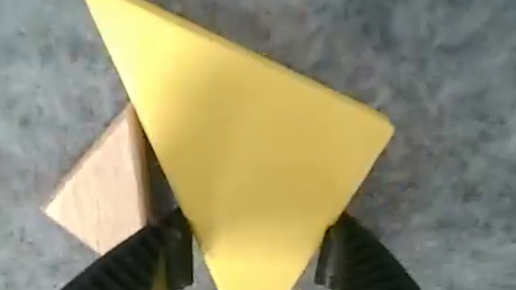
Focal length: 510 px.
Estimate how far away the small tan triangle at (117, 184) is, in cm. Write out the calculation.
Physical size ≈ 1.9 cm
Opposite edges: (84, 156), (148, 210)
Apparent size = √((148 - 84)² + (210 - 156)²) = 84 px
Distance from the camera = focal length · physical size / apparent size = 510 · 1.9 / 84 = 11.5 cm
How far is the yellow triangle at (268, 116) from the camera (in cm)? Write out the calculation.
Physical size ≈ 3.9 cm
Opposite edges: (162, 166), (328, 89)
Apparent size = √((328 - 162)² + (166 - 89)²) = 183 px
Distance from the camera = focal length · physical size / apparent size = 510 · 3.9 / 183 = 10.9 cm
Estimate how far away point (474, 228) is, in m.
0.120
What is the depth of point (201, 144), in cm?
10.6
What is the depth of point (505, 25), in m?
0.102
